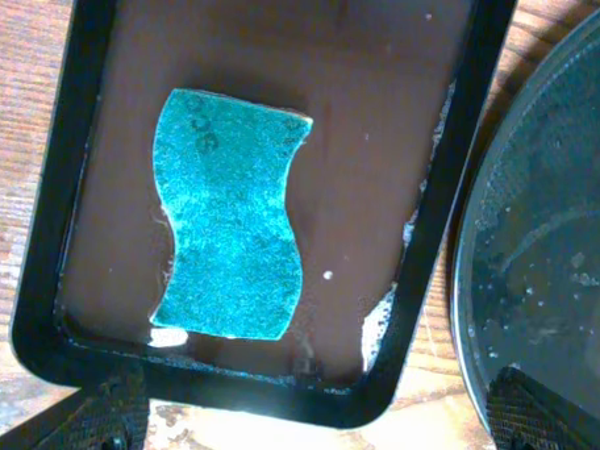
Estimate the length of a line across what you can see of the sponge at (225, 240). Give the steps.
Actual size ~ 12.6 cm
Edges: (220, 335), (234, 99)
Size in pixels = sqrt((234 - 220)**2 + (335 - 99)**2) = 236 px
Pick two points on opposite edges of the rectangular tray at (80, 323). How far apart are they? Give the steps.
Actual size ~ 19.2 cm
Edges: (48, 145), (447, 223)
Size in pixels = sqrt((447 - 48)**2 + (223 - 145)**2) = 407 px
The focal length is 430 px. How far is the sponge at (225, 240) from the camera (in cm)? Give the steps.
Distance = focal length * actual size / size in pixels = 430 * 12.6 / 236 = 23.0 cm
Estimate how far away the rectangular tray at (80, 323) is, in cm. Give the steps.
Distance = focal length * actual size / size in pixels = 430 * 19.2 / 407 = 20.3 cm
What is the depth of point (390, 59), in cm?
22.8
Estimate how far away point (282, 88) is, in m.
0.22
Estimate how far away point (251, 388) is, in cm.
23.7
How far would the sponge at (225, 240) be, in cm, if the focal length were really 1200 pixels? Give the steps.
Distance = focal length * actual size / size in pixels = 1200 * 12.6 / 236 = 64.1 cm
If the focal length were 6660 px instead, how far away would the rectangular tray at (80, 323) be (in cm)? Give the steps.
Distance = focal length * actual size / size in pixels = 6660 * 19.2 / 407 = 314.2 cm
